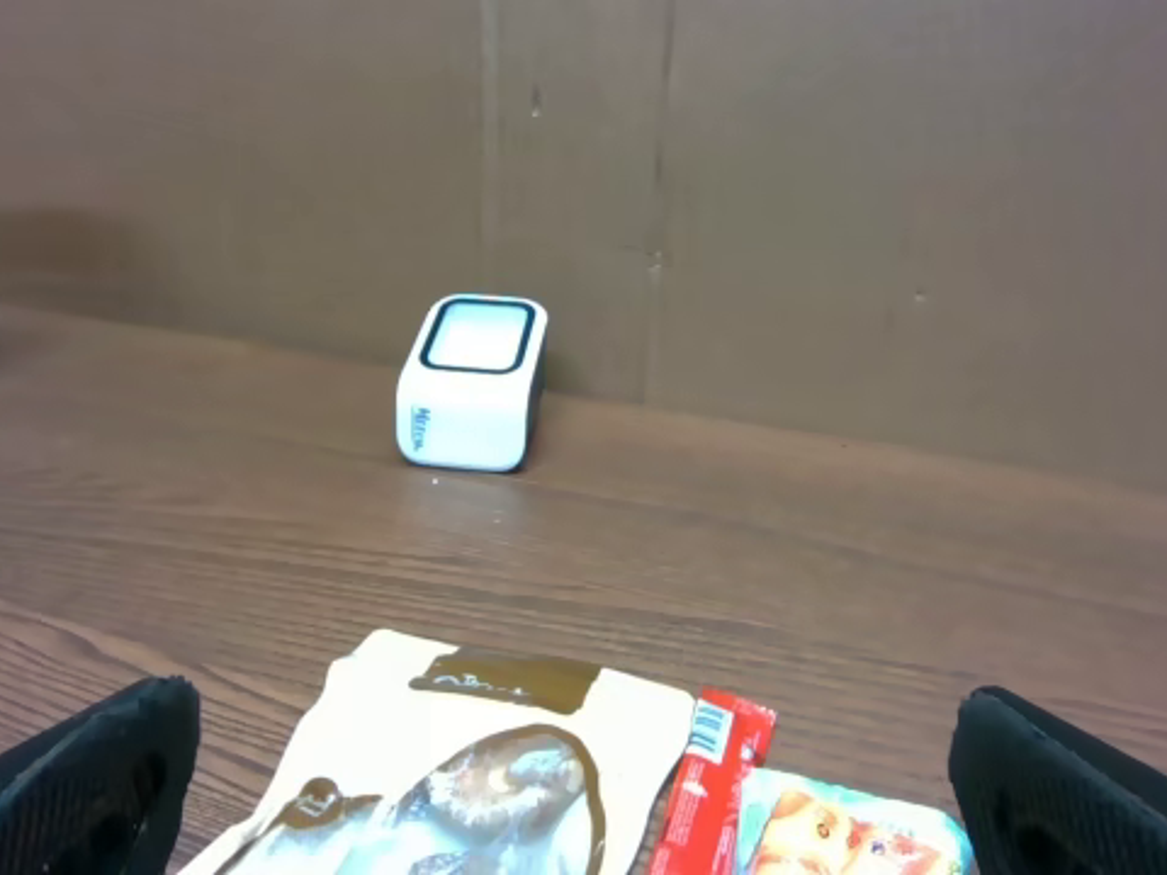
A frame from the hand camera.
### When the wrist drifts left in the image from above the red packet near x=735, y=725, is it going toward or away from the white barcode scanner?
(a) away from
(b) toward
b

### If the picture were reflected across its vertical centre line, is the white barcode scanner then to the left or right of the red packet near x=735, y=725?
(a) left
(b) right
b

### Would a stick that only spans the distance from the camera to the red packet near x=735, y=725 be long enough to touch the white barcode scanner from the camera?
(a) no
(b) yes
a

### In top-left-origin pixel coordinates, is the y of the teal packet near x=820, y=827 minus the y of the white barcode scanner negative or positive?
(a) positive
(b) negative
a

